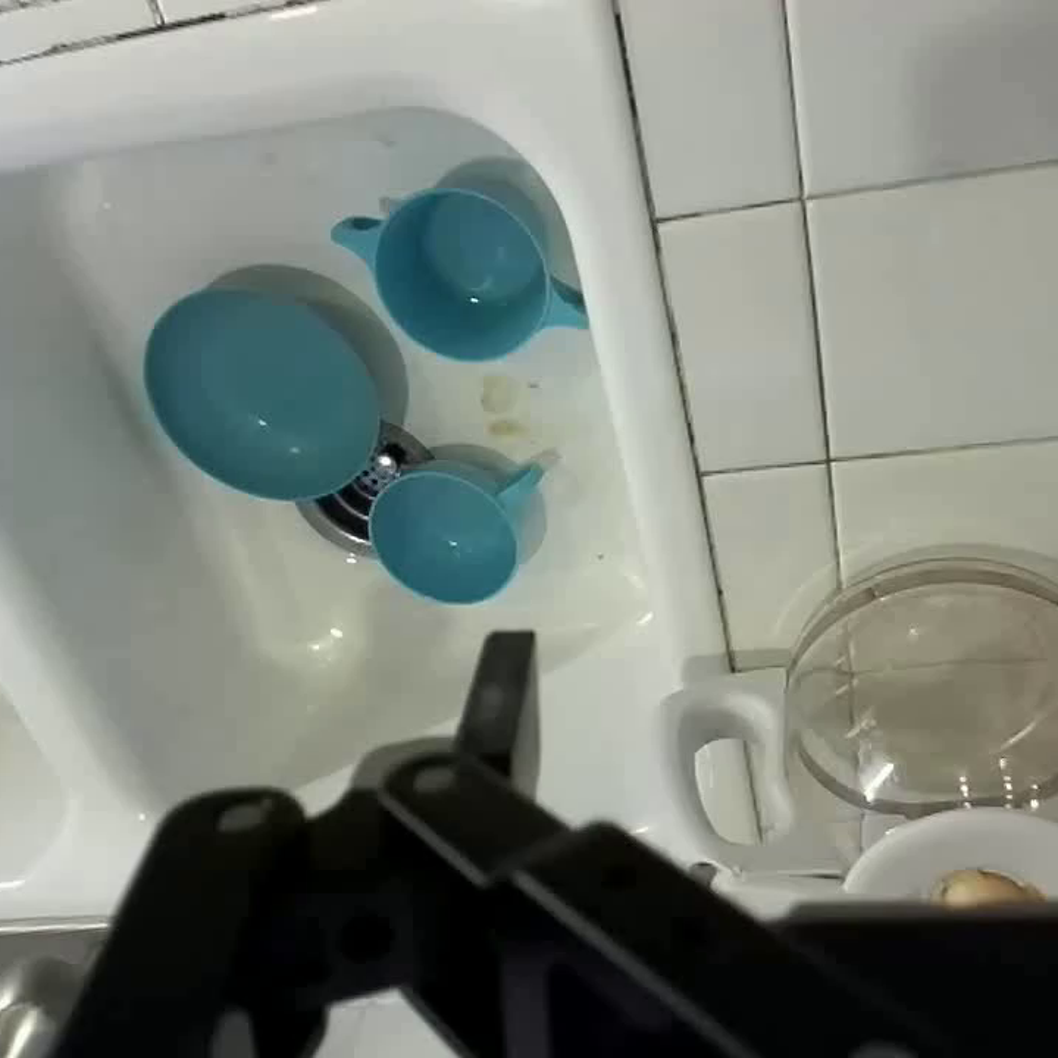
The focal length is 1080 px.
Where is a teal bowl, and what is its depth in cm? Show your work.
Location: (265, 396)
Edges: (187, 297), (334, 488)
Span in the image = √((334 − 187)² + (488 − 297)²) = 241 px
Actual span ≈ 14.3 cm
Depth = focal length × actual span / span in the image = 1080 × 14.3 / 241 = 64.1 cm
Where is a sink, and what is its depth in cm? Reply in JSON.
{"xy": [604, 296], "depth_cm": 43.4}
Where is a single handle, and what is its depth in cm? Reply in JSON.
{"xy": [443, 535], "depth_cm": 72.3}
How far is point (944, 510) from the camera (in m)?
0.470
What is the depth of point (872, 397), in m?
0.444
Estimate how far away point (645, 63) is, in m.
0.384
